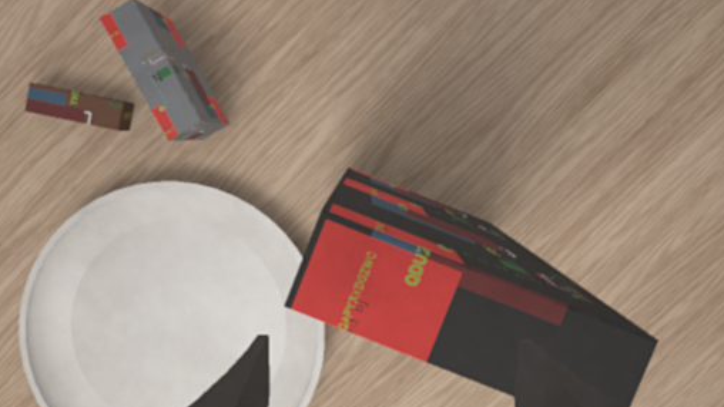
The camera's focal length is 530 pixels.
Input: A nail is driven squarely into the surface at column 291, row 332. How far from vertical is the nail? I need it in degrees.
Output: 15
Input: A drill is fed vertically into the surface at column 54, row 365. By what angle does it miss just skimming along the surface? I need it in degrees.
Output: 67
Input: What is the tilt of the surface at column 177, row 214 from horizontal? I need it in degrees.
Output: 15
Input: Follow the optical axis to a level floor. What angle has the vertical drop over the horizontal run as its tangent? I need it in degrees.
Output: 83
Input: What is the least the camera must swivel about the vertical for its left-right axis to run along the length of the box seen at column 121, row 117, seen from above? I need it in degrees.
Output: 12
